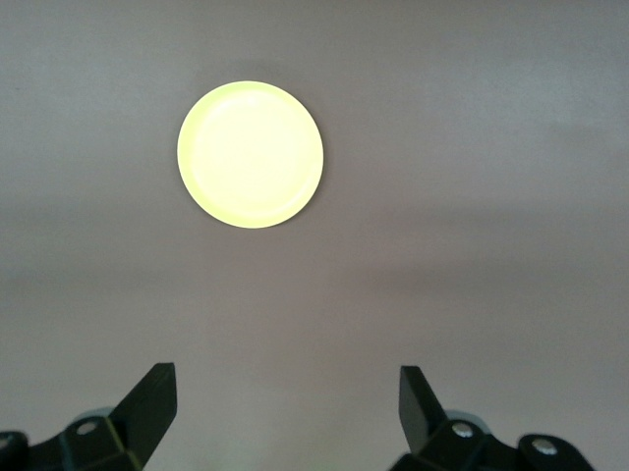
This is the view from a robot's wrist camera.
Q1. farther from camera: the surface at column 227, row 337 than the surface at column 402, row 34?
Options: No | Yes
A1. Yes

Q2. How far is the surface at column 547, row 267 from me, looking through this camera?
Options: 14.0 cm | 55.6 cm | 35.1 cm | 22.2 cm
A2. 55.6 cm

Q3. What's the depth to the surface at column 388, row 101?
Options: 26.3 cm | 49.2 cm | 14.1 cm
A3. 49.2 cm

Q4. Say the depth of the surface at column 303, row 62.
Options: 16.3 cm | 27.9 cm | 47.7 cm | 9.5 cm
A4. 47.7 cm

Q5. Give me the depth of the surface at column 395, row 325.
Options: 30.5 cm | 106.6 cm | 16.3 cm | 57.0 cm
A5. 57.0 cm

